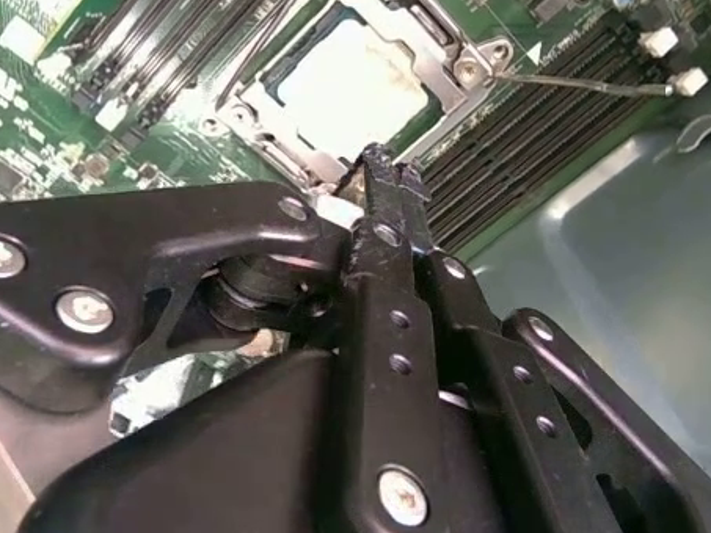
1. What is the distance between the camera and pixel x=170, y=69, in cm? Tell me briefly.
Pixel x=170, y=69 is at a depth of 21.5 centimeters.
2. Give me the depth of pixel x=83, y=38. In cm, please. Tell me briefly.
In camera coordinates, pixel x=83, y=38 has a depth of 19.6 centimeters.
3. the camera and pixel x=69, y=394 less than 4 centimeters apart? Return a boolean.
False
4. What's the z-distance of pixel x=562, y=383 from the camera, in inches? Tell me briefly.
The distance between the lens and pixel x=562, y=383 is 4.4 inches.
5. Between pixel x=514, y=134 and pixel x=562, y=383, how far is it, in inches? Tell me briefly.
The straight-line distance between pixel x=562, y=383 and pixel x=514, y=134 is 5.8 inches.
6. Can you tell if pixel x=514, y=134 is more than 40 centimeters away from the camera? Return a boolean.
False
